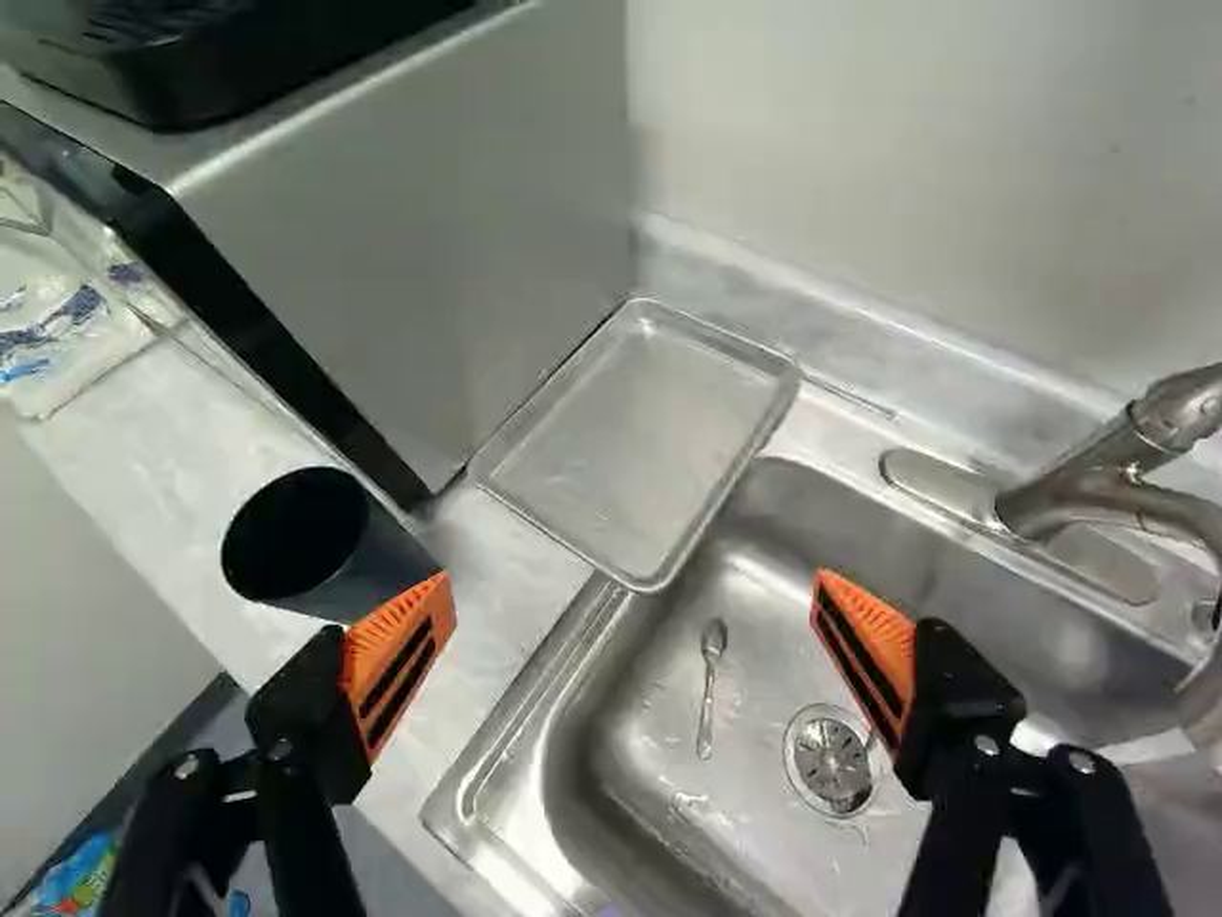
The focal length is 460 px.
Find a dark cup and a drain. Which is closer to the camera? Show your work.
Dark cup: at (317, 545), depth ≈ 34.6 cm
Drain: at (831, 761), depth ≈ 54.1 cm
Depths: 34.6 < 54.1
Closer to the camera: dark cup
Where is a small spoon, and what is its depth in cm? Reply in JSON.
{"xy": [711, 677], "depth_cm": 58.0}
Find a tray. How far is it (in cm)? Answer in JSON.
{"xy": [646, 432], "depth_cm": 50.5}
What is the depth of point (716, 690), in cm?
57.4
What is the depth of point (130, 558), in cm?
45.3
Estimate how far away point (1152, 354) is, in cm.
36.7
